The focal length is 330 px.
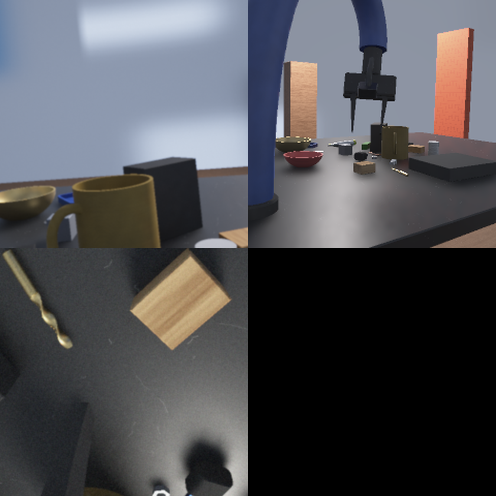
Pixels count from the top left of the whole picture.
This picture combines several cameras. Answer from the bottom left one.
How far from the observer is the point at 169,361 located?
209mm

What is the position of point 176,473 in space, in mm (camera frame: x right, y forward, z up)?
(42, 260, -85)

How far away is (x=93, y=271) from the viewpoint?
0.608 ft

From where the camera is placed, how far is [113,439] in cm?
24.7

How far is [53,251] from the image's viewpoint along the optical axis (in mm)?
182

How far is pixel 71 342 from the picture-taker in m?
0.205

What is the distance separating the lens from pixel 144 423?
9.31 inches

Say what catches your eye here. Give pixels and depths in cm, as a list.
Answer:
- block (179, 300): 16.4 cm
- plug (208, 482): 23.1 cm
- nut (160, 495): 27.2 cm

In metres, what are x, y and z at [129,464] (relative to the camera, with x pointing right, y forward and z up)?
(0.003, 0.259, -0.075)

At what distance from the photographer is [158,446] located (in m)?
0.246

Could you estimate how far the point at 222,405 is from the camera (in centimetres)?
22.1
